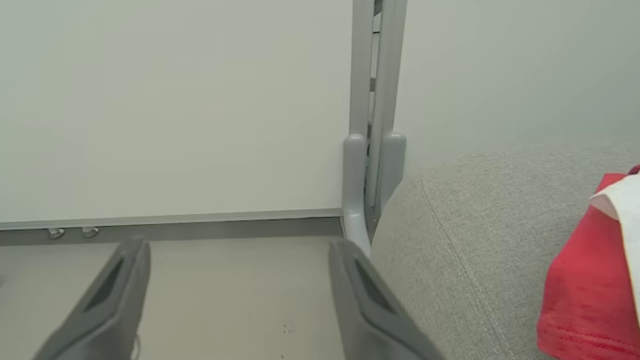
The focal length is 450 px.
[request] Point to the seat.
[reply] (489, 271)
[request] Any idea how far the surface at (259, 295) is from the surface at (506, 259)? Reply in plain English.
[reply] The surface at (259, 295) and the surface at (506, 259) sit about 0.514 m from each other.
